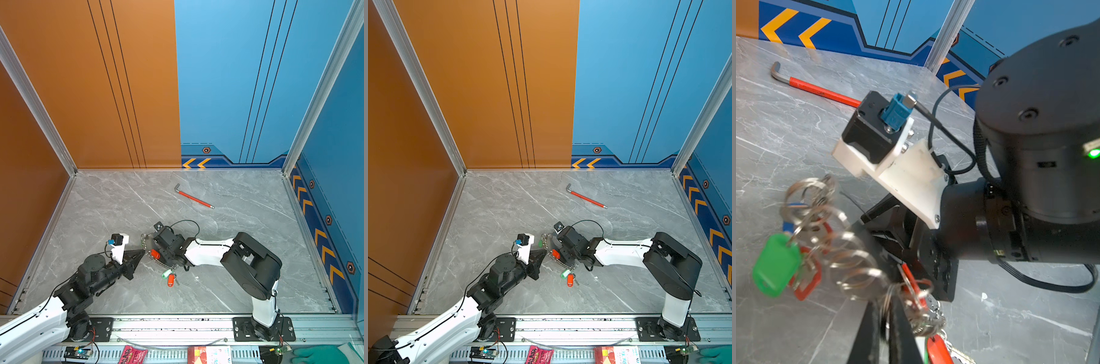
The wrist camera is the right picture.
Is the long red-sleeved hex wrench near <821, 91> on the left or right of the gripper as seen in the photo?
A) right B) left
B
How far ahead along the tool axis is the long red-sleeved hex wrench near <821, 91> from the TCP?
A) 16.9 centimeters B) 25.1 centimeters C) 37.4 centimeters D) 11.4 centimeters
C
